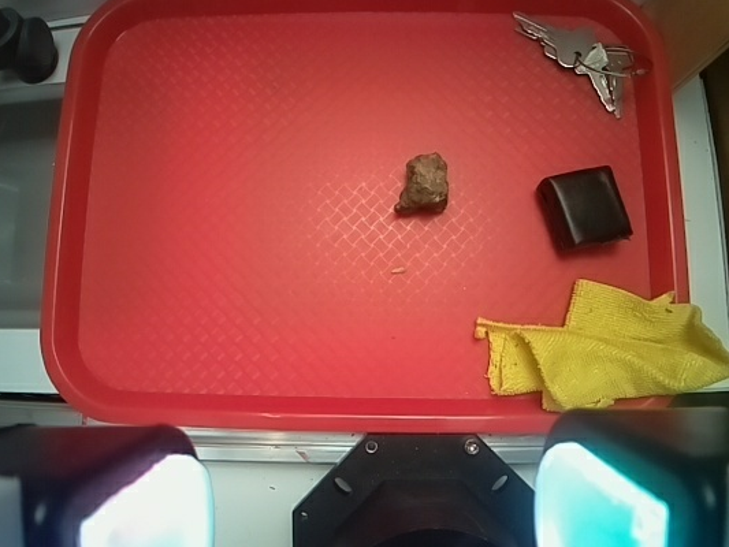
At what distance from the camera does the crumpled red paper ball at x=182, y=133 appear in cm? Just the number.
Crumpled red paper ball not visible.

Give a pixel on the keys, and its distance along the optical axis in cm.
x=583, y=54, 31.4 centimetres

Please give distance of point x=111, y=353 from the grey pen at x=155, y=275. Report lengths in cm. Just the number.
Not in view.

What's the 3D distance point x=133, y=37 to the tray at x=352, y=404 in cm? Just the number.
30.3

